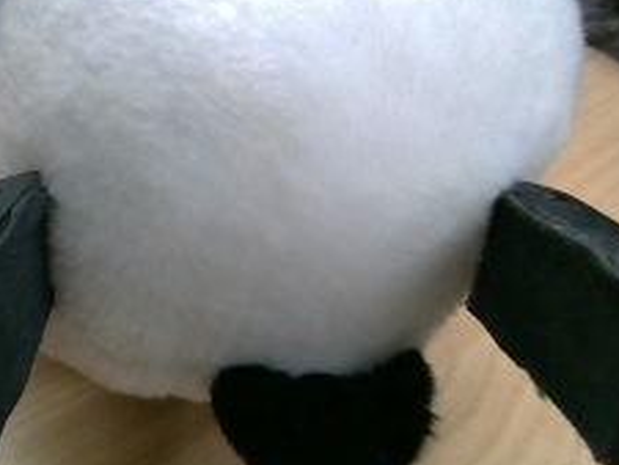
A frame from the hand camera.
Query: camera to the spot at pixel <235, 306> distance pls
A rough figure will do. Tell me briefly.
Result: Seen from the camera, the spot at pixel <235, 306> lies at a depth of 0.09 m.
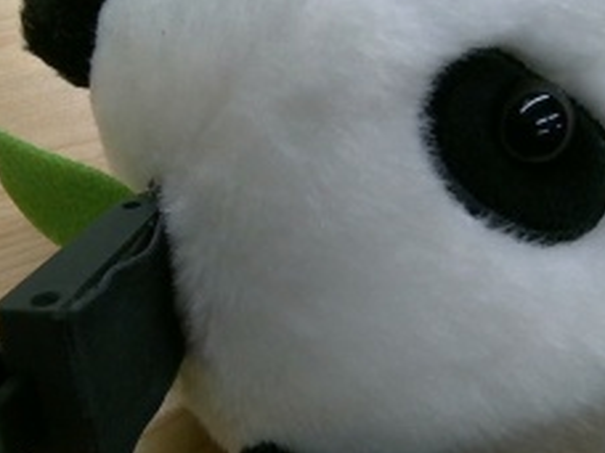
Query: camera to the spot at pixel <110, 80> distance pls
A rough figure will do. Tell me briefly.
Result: Seen from the camera, the spot at pixel <110, 80> lies at a depth of 0.09 m.
